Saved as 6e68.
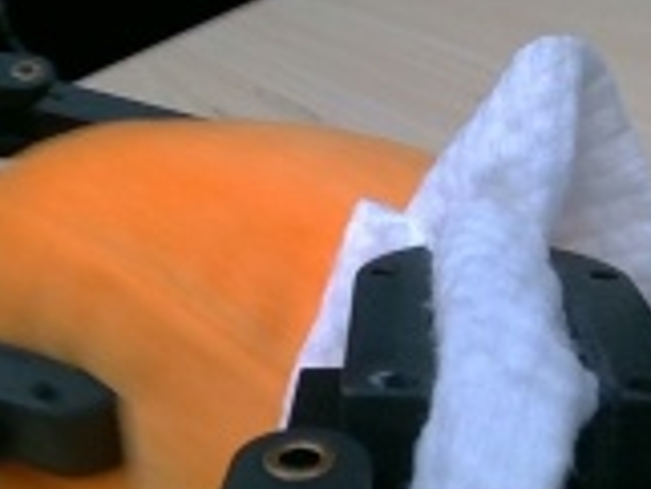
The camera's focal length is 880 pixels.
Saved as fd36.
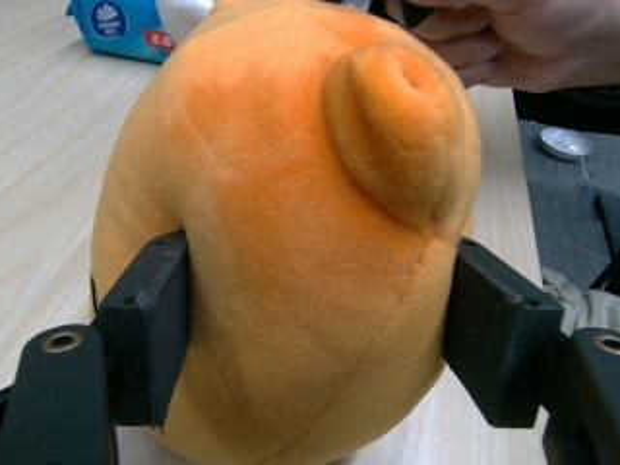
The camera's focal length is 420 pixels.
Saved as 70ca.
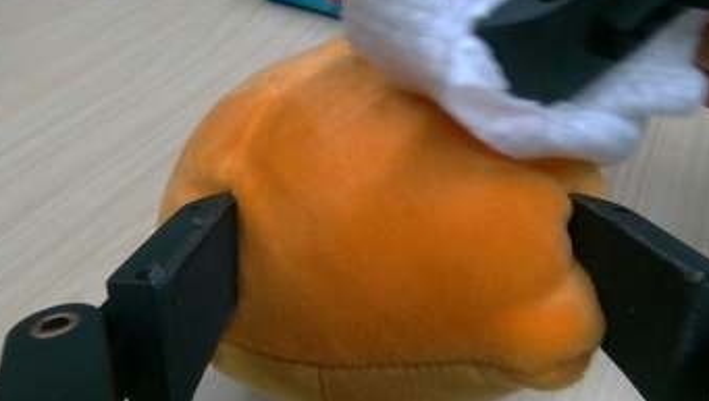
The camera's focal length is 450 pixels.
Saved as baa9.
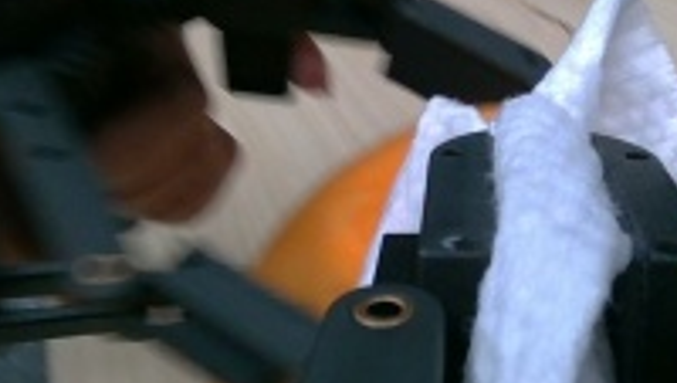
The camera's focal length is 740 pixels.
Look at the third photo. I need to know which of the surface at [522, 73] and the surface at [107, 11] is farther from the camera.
The surface at [107, 11]

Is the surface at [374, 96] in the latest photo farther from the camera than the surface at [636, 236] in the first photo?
Yes

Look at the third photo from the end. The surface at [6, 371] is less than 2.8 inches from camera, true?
No

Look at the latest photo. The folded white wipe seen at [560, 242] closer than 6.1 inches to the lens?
Yes

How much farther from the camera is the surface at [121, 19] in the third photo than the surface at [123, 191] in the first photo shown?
8.8 inches

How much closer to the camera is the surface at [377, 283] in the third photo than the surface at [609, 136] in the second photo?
59.6 inches

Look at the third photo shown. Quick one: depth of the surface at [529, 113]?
2.9 inches

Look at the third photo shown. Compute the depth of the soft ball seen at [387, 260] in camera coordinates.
3.1 inches

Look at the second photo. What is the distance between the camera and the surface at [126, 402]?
2.6 inches

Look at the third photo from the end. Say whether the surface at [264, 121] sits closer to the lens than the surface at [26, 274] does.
Yes

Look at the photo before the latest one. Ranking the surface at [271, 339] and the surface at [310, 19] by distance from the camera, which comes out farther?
The surface at [310, 19]

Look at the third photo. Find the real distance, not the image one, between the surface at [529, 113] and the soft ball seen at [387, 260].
1.4 inches

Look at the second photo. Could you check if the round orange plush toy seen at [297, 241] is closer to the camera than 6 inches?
Yes

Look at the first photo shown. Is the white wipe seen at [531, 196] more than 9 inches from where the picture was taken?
No

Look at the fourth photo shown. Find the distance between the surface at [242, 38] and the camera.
6.7 inches

